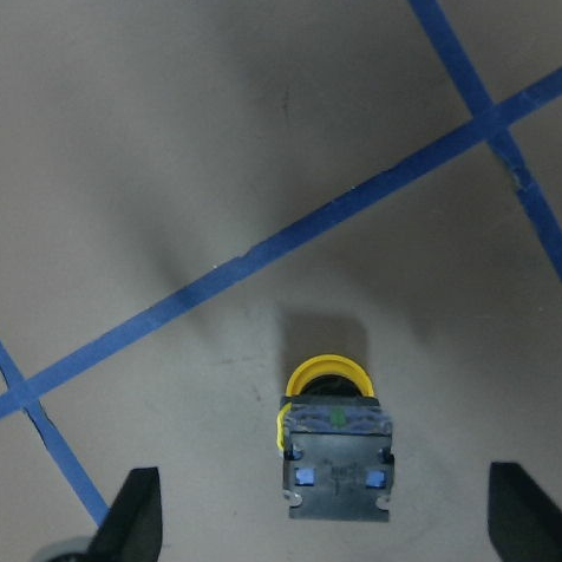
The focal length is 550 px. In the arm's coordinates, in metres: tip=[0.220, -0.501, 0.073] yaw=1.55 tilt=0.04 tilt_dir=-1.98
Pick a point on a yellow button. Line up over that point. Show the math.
Yellow button: pixel (332, 437)
Spot straight below the gripper: (319, 454)
Error right in the image: about 0.004 m
Error up in the image: about 0.005 m
Image right, in the arm's axes = (cos(yaw), sin(yaw)) = (cos(1.55), sin(1.55)) = (0.021, 1.000)
Image up, in the arm's axes = (-sin(yaw), cos(yaw)) = (-1.000, 0.021)
Move = error right * image right + error up * image up = 0.004 * (0.021, 1.000) + 0.005 * (-1.000, 0.021) = (-0.005, 0.004) m
New position = tip + move = (0.220, -0.501) + (-0.005, 0.004) = (0.215, -0.497) m
Distance to move = sqrt((-0.005)^2 + 0.004^2) = 0.006 m
Lined up before moving (within 0.02 m)? 0.006 < 0.02, so yes
